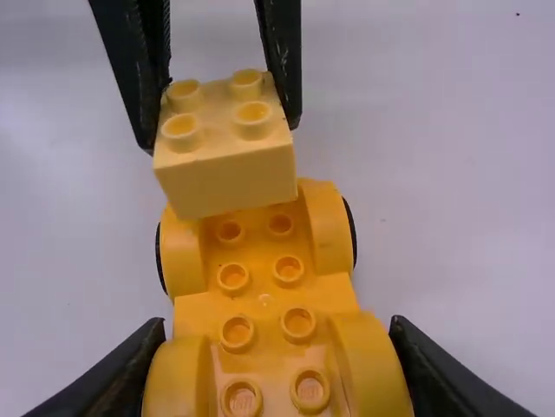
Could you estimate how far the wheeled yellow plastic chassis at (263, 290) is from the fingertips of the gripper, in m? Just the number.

0.014

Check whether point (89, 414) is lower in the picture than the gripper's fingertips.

yes

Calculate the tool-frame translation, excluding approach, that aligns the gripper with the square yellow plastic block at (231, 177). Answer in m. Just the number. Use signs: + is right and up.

-0.012, 0.045

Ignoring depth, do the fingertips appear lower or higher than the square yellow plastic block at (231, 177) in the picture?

lower

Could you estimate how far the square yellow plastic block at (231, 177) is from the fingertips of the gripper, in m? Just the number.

0.047

